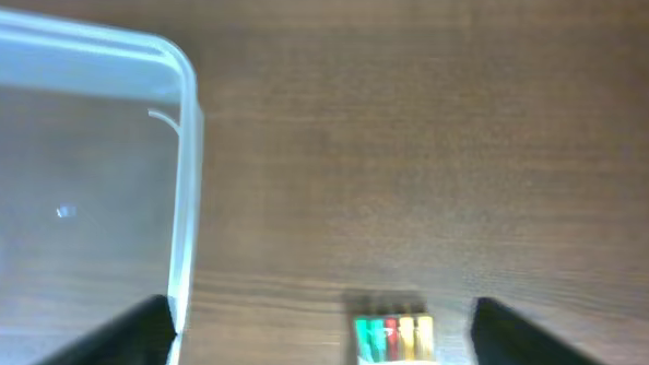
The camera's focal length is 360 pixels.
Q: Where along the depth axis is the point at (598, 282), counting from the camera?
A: 31.5 cm.
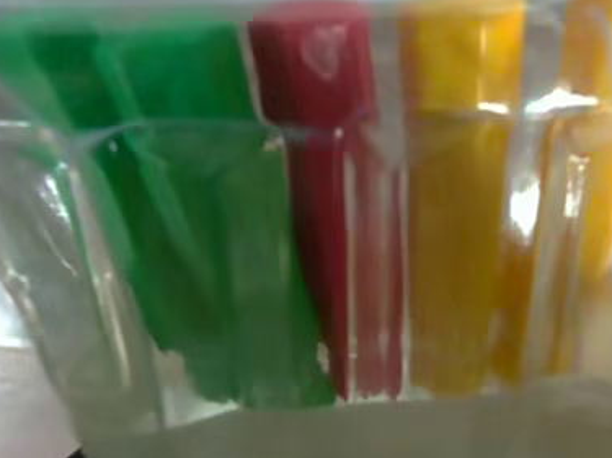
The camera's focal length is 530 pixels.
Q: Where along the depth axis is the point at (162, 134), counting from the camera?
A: 19.7 cm.
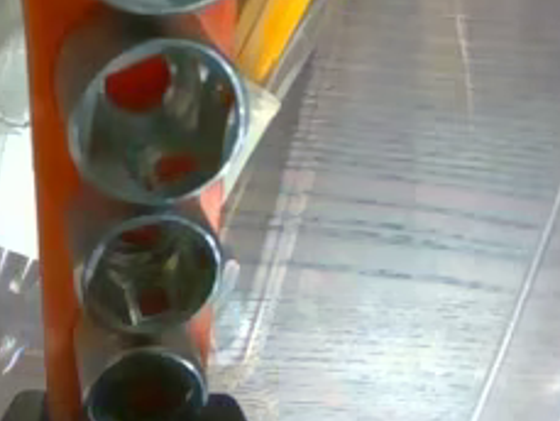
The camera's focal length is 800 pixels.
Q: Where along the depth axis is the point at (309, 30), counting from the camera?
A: 19.5 cm.
